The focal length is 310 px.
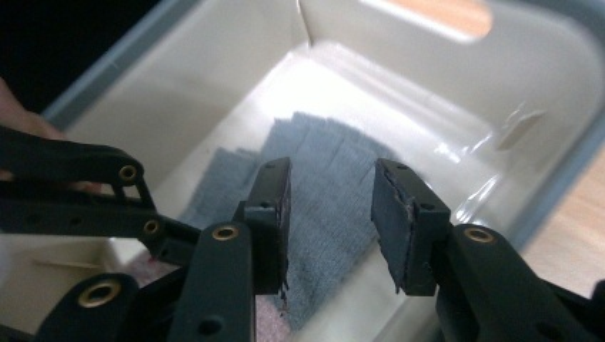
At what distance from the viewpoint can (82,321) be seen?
0.05 m

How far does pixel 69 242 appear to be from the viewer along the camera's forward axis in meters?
0.20

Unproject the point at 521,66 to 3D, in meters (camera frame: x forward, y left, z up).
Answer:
(0.139, -0.099, 0.047)

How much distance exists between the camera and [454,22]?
0.15 metres

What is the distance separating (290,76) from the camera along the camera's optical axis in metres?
0.23

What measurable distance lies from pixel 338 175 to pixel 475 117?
8.9 centimetres

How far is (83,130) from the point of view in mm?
170

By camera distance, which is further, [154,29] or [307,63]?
[307,63]

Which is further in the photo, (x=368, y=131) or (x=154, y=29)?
(x=368, y=131)

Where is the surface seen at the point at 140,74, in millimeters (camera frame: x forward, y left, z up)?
(175, 92, 54)

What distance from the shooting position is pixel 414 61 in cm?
18.9

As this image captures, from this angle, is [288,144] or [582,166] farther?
[288,144]

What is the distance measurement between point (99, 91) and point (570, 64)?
21.8cm

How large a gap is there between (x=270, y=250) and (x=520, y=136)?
154 millimetres

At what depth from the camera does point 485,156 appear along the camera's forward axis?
0.18m

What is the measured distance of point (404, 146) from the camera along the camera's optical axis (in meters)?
0.19

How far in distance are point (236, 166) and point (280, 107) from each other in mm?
55

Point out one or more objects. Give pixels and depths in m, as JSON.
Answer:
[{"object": "glove", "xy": [314, 134], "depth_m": 0.203}]
